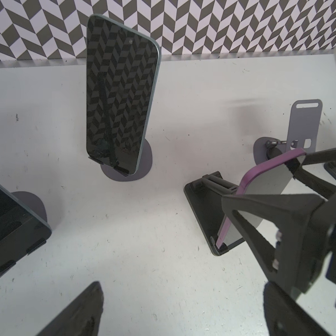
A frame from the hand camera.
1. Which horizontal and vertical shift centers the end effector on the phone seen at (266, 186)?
right: 8.2 cm and up: 0.6 cm
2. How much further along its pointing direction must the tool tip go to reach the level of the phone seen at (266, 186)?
9.5 cm
